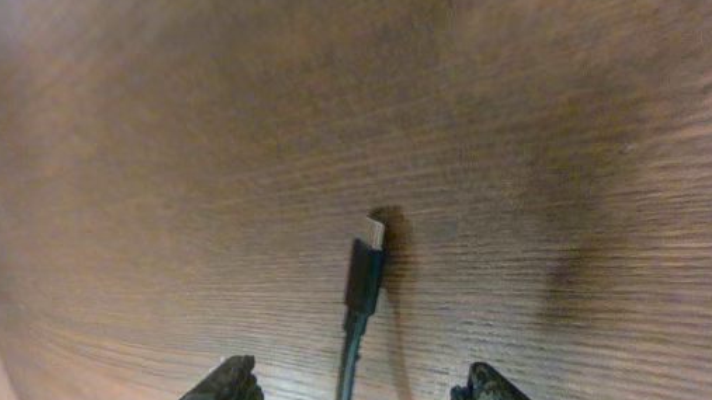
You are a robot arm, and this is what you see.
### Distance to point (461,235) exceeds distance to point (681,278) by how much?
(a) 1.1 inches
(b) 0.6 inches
(a) 1.1 inches

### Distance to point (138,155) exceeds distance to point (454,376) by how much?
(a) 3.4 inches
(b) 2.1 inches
(a) 3.4 inches

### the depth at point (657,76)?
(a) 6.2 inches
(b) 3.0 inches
(b) 3.0 inches

